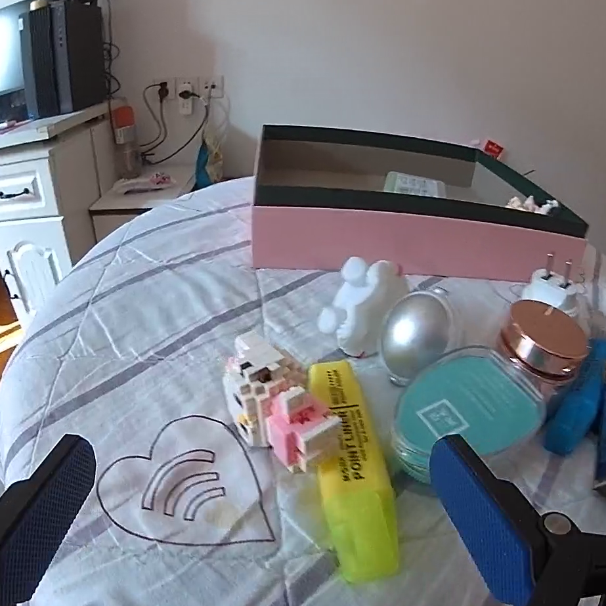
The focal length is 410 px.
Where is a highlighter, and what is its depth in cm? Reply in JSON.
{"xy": [358, 497], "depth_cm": 12.7}
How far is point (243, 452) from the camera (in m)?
0.158
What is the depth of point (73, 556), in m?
0.117
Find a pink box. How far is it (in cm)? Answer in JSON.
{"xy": [325, 207], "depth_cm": 25.7}
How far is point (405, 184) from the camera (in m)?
0.341
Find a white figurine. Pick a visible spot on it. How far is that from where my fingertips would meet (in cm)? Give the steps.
Where the fingertips would meet: pixel (258, 426), depth ≈ 13.1 cm
White figurine: pixel (368, 293), depth ≈ 18.4 cm
Forward = object depth − fingertip depth = 18.4 − 13.1 = 5.3 cm
Right of the fingertips ≈ 5.1 cm
Down from the fingertips ≈ -4.7 cm
Distance = √(forward² + right² + down²) = √(5.3² + 5.1² + (-4.7)²) = 8.7 cm
